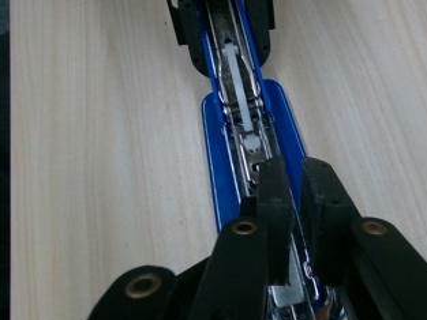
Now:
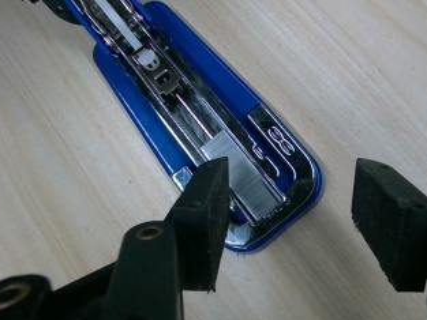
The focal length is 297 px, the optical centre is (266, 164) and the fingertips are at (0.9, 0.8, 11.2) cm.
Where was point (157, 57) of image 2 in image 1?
[260, 146]
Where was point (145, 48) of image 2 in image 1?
[254, 133]
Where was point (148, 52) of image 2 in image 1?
[254, 138]
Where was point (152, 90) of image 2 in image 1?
[242, 167]
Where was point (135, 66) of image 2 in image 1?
[239, 143]
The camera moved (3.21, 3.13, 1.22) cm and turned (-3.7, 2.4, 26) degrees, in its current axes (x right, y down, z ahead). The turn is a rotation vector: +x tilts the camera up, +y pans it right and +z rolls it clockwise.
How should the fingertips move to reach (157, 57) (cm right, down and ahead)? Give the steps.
Same point in image 1: (260, 146)
Lens distortion: small
With the camera's turn undone = (260, 146) rotated by (3.7, -2.4, -26) degrees = (236, 135)
Disparity in x = 236 - 157 = 79 px
Pixels from centre = 236 - 266 = -30 px
Depth = (focal length * move right - pixels from centre * move ahead) / disparity = (297 * 3.21 - (-30) * 1.22) / 79 = (953.37 - (-36.6)) / 79 = 989.97 / 79 = 12.5 cm
Right of the camera = (x - centre x) * depth / focal length = (157 - 266) * 12.5 / 297 = -4.6 cm
Down from the camera = (y - centre y) * depth / focal length = (57 - 164) * 12.5 / 297 = -4.5 cm
From the fingertips = (right, down, depth) - fingertips = (-4.6, -4.5, 12.5) - (0.9, 0.8, 11.2) = (-5.5, -5.3, 1.3) cm
Would the fingertips close on that exact spot? no
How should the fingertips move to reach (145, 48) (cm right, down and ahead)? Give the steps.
Same point in image 1: (254, 133)
Lens distortion: small
With the camera's turn undone = (254, 133) rotated by (3.7, -2.4, -26) degrees = (225, 125)
Disparity in x = 225 - 145 = 80 px
Pixels from centre = 225 - 266 = -41 px
Depth = (focal length * move right - pixels from centre * move ahead) / disparity = (297 * 3.21 - (-41) * 1.22) / 80 = (953.37 - (-50.02)) / 80 = 1003.39 / 80 = 12.5 cm
Right of the camera = (x - centre x) * depth / focal length = (145 - 266) * 12.5 / 297 = -5.1 cm
Down from the camera = (y - centre y) * depth / focal length = (48 - 164) * 12.5 / 297 = -4.9 cm
From the fingertips = (right, down, depth) - fingertips = (-5.1, -4.9, 12.5) - (0.9, 0.8, 11.2) = (-6.0, -5.7, 1.3) cm
Would the fingertips close on that exact spot? no
